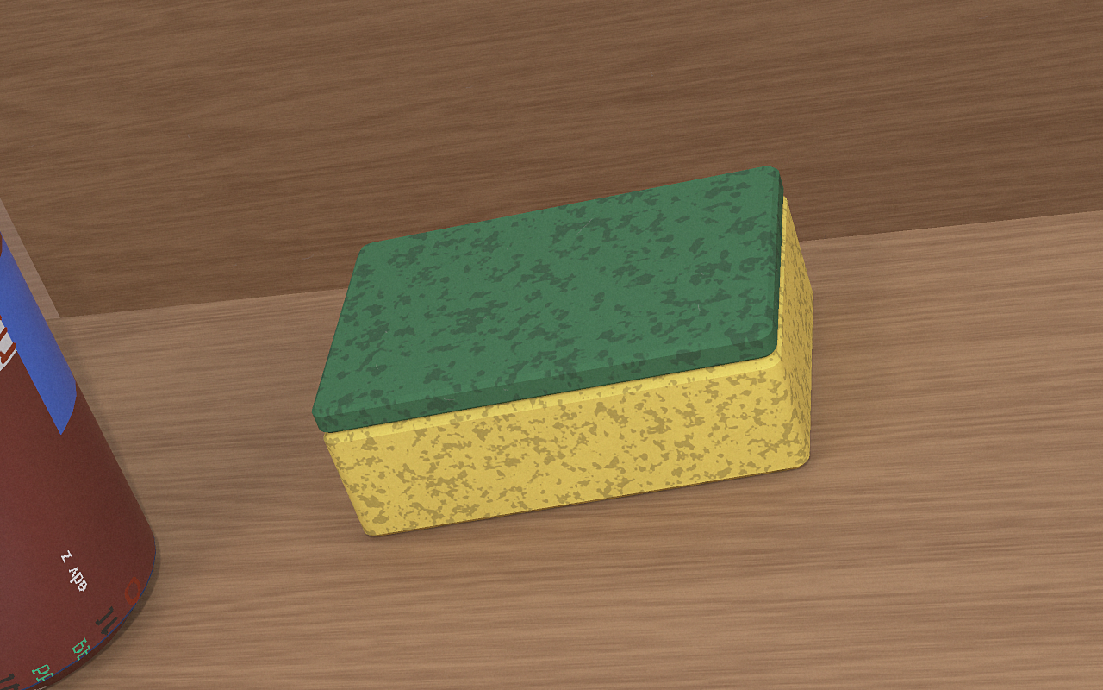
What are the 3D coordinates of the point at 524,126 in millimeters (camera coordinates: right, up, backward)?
(-10, 79, -842)

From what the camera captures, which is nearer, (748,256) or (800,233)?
(748,256)

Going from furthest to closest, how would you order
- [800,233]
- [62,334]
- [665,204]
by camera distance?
1. [800,233]
2. [62,334]
3. [665,204]

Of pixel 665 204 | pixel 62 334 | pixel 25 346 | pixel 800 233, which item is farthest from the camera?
pixel 800 233

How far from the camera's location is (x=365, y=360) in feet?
1.553

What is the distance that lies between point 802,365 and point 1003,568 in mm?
69

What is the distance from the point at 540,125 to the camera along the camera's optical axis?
0.841 meters

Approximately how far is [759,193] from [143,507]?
153mm

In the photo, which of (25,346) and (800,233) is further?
(800,233)

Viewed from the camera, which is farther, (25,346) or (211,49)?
(211,49)

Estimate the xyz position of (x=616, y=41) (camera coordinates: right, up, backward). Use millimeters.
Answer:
(23, 105, -811)

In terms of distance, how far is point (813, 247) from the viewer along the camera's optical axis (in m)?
0.523

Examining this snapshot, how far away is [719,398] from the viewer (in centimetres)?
45.1

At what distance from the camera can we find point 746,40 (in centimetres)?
79.8

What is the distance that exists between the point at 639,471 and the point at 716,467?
1.5 centimetres

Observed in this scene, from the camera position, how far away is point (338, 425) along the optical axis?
46.5cm

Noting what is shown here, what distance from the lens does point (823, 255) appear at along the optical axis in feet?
1.703

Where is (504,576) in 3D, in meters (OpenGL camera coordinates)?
(-0.009, -0.046, -0.461)

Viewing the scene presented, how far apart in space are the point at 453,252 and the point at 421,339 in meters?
0.031

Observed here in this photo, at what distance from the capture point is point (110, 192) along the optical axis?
90.9 centimetres

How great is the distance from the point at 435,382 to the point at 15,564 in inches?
3.48

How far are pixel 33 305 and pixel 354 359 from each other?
0.212 ft

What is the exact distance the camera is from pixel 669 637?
43.3cm
